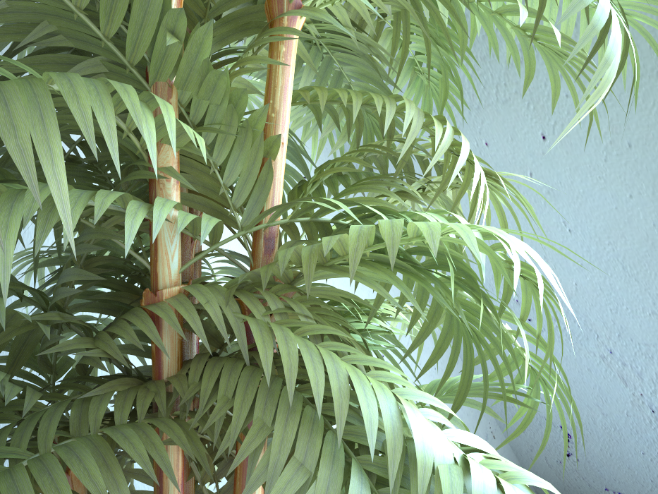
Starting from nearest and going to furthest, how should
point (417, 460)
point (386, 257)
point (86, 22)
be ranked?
point (417, 460) < point (86, 22) < point (386, 257)

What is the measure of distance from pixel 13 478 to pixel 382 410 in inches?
8.5

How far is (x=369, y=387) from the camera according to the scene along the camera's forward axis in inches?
16.0

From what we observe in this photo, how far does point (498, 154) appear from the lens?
1508 millimetres

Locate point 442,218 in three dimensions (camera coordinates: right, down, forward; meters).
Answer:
(0.10, -0.02, 0.53)

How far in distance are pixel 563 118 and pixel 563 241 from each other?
344mm

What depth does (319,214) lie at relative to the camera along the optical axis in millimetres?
545

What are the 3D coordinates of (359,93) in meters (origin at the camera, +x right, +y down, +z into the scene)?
(0.03, -0.15, 0.61)

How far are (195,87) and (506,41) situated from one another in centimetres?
38

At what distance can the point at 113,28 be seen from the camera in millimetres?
447

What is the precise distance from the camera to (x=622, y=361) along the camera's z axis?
1651 millimetres

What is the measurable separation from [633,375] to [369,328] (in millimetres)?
1253

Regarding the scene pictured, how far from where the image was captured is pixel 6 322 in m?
0.47

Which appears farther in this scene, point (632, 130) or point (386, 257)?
point (632, 130)

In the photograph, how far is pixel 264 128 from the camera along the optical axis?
1.80ft

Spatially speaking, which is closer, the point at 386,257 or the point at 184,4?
the point at 386,257

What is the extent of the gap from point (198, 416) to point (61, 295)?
145 mm

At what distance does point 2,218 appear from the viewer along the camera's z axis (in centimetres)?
36

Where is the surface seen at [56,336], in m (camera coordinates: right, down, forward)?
(-0.21, 0.07, 0.48)

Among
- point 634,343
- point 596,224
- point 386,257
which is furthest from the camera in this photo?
point 634,343

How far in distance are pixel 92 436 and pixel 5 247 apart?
0.47 feet

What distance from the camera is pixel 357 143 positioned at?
694mm

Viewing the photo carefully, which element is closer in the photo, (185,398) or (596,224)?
(185,398)
